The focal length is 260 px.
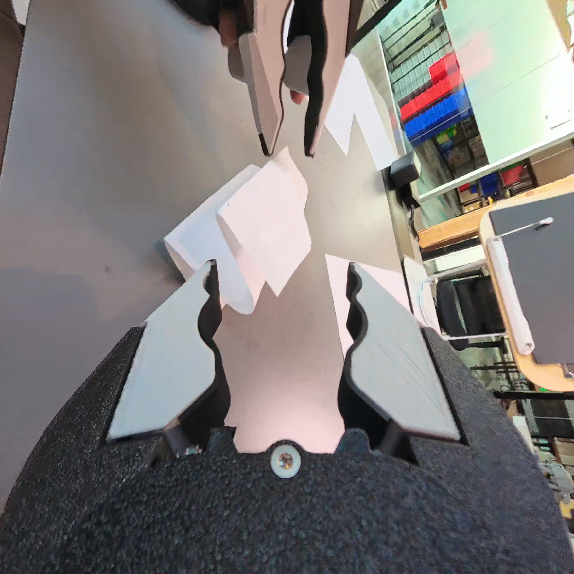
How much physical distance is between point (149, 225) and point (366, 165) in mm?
500

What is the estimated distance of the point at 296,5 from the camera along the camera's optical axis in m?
0.188

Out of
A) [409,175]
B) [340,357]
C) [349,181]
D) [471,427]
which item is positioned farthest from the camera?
[409,175]

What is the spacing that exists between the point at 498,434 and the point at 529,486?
0.010 meters

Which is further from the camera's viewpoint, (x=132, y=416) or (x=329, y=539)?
(x=132, y=416)

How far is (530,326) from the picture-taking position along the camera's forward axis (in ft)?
1.482

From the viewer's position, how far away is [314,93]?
0.643 ft

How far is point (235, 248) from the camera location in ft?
0.580

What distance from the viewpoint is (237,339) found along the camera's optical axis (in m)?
0.212

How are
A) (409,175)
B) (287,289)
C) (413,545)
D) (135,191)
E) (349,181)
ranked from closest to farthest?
1. (413,545)
2. (135,191)
3. (287,289)
4. (349,181)
5. (409,175)

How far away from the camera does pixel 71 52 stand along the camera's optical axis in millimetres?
173

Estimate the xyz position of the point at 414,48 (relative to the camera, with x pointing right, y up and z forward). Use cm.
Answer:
(216.2, 403.6, 459.3)

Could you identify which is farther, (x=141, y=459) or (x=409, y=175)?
(x=409, y=175)

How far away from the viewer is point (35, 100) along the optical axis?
152 mm

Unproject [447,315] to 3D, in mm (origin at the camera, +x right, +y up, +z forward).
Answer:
(1162, -211, 1922)

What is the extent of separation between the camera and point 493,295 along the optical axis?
2052mm

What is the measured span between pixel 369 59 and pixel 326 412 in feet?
16.720

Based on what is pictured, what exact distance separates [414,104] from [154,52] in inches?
224.32

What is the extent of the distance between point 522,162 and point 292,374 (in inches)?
206.09

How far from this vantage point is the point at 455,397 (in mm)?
68

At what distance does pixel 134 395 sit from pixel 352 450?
0.055 meters

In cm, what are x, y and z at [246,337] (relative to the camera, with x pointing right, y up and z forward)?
(-3.4, -4.3, 21.9)

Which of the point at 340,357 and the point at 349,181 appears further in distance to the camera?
the point at 349,181
